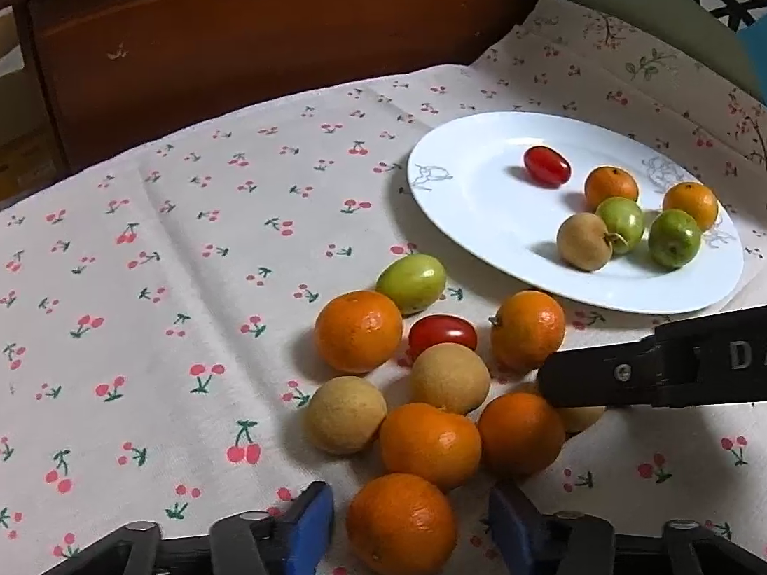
Give your best guess for how wide the orange fruit at column 401, row 526 is. Measure in m.
Answer: 0.032 metres
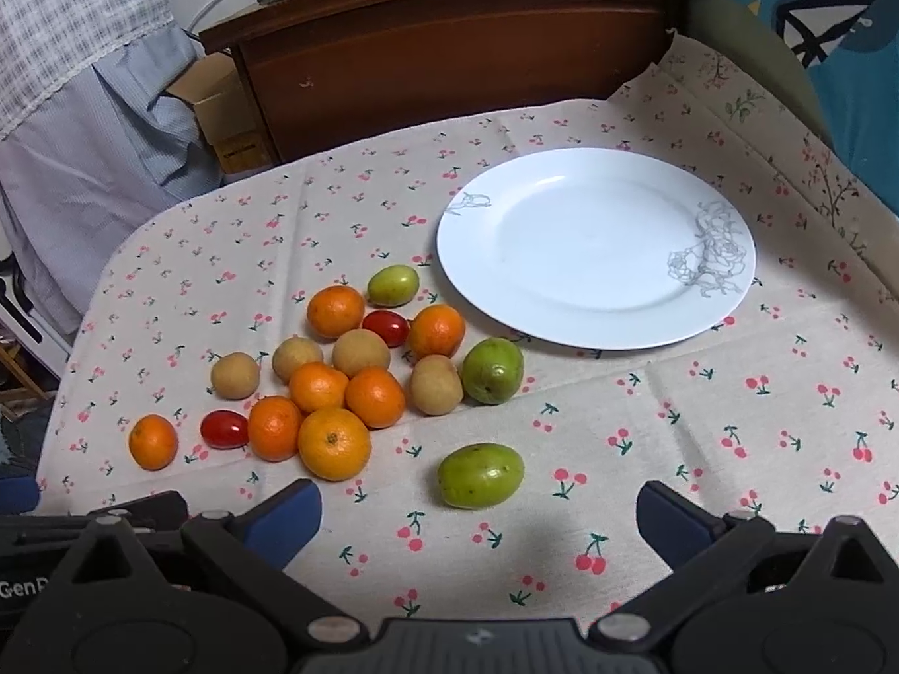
Give your best guess for how wide the green fruit at column 478, row 474 is. Measure in m.
Answer: 0.035 metres
